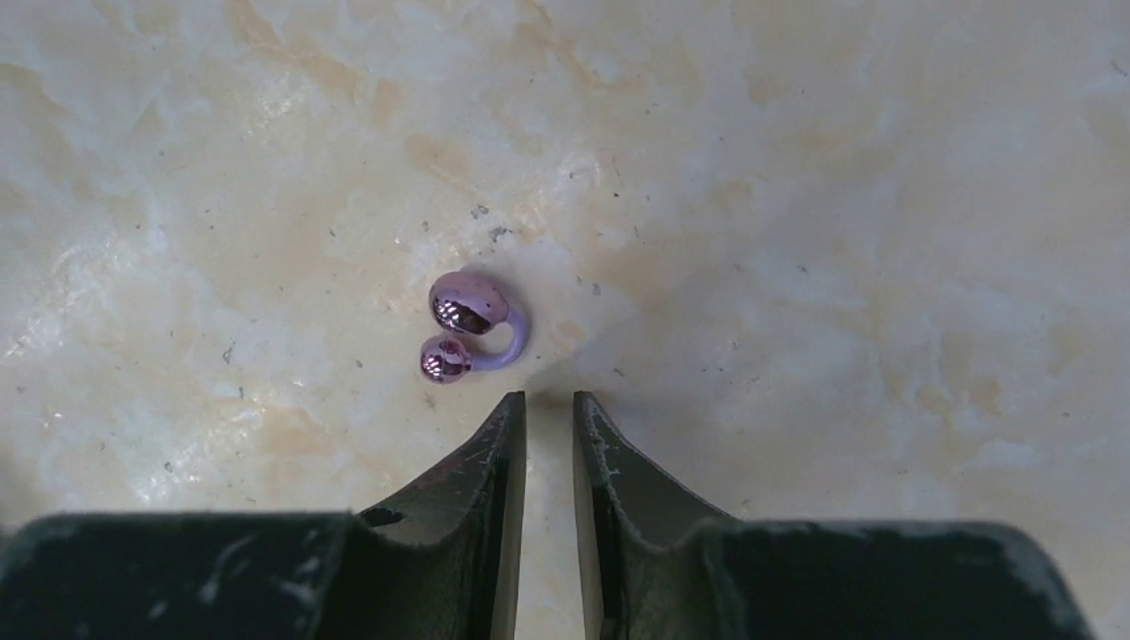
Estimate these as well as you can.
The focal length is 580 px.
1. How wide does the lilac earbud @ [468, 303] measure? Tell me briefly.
Close to 0.022 m.
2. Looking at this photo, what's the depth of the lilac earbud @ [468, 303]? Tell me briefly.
Looks like 0.144 m.
